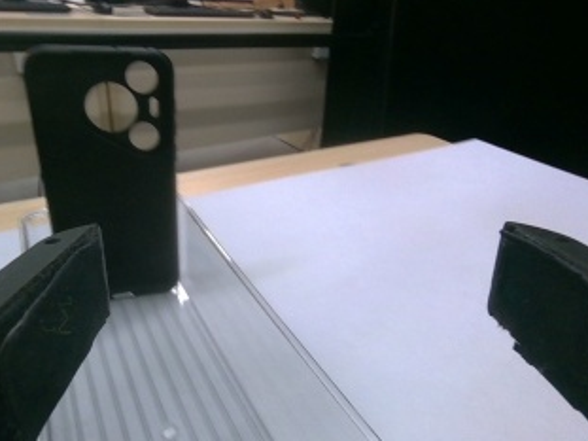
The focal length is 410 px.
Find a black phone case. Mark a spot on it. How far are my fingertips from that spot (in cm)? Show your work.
Where the fingertips would meet: at (294, 237), depth ≈ 11.2 cm
Black phone case: at (106, 165), depth ≈ 24.8 cm
Ahead = object depth - fingertip depth = 24.8 - 11.2 = 13.6 cm
Right of the fingertips ≈ -10.1 cm
Down from the fingertips ≈ -3.5 cm
Distance = sqrt(ahead^2 + right^2 + down^2) = sqrt(13.6^2 + (-10.1)^2 + (-3.5)^2) = 17.3 cm
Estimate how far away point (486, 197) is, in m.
0.487
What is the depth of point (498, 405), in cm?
23.8
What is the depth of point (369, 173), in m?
0.527
